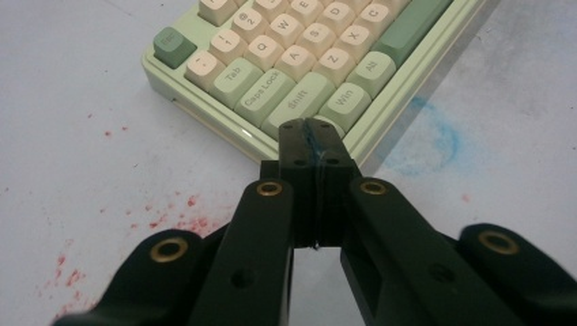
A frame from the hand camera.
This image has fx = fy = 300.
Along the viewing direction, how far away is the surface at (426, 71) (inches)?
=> 6.4 inches.
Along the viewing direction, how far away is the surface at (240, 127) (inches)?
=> 6.0 inches.
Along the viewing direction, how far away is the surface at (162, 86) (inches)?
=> 7.1 inches.
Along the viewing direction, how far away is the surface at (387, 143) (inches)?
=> 6.4 inches.
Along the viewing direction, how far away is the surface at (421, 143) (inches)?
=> 6.3 inches.
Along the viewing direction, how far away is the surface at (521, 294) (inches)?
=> 2.0 inches.
